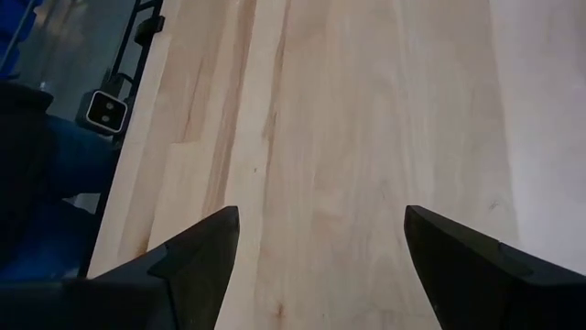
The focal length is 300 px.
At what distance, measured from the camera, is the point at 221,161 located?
30.8 cm

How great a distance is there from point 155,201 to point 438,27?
13.03 inches

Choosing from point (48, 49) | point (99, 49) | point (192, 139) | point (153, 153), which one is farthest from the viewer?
point (48, 49)

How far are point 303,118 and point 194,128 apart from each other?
13.7 cm

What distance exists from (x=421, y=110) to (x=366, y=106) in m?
0.045

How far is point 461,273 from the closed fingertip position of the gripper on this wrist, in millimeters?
48

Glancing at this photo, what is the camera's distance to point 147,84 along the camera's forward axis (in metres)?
0.409

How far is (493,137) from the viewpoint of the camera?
20.7cm

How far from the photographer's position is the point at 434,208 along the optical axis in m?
0.210

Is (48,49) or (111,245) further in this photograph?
(48,49)

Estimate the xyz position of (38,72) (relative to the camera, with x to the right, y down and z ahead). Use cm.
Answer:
(-240.6, -88.4, 277.0)

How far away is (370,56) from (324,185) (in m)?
0.126

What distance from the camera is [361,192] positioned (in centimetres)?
23.6

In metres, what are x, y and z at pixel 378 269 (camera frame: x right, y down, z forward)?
(0.061, 0.074, 0.213)

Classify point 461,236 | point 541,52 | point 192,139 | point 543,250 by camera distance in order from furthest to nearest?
point 192,139 > point 541,52 > point 543,250 > point 461,236

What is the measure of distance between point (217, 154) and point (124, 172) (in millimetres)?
147

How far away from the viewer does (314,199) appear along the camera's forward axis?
0.251m

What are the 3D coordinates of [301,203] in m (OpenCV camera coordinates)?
(0.007, 0.031, 0.255)

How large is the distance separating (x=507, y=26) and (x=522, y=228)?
0.155m

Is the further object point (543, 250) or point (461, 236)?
point (543, 250)

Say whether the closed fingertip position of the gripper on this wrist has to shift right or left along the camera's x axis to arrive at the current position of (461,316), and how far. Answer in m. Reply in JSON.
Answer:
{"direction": "right", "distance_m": 0.033}

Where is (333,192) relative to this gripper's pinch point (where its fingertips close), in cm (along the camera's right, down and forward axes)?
(2.2, 0.2, 13.7)

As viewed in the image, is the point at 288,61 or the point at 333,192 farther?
the point at 288,61

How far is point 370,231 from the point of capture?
0.224m

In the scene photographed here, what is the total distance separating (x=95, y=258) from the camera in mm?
347

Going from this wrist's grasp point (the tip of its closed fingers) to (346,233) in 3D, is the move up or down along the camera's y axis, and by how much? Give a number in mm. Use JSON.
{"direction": "down", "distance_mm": 33}

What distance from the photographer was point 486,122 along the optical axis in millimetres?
212
